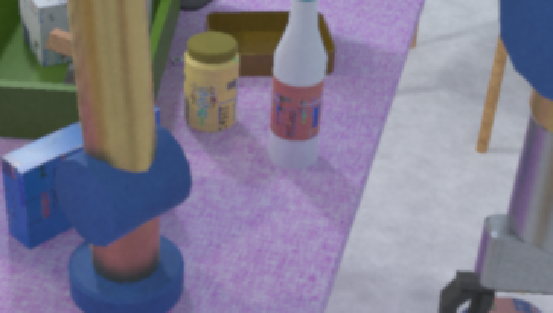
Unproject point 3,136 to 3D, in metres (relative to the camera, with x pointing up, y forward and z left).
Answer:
(0.024, 1.221, 0.339)

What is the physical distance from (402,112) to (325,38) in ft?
3.770

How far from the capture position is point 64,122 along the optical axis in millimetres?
1206

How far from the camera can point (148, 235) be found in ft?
3.097

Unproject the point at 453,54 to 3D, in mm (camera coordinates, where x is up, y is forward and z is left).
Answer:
(289, 2855, -498)

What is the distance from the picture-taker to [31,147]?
102.9 centimetres

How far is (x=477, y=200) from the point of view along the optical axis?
2275mm

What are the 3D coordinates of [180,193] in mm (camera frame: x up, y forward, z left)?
(-35, 938, 91)

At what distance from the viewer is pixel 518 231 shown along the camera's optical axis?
605mm

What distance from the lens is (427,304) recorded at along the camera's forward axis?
6.486 ft

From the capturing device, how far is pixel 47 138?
104.6 cm

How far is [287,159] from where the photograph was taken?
1197 millimetres

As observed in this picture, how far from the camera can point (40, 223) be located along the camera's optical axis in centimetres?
104.2
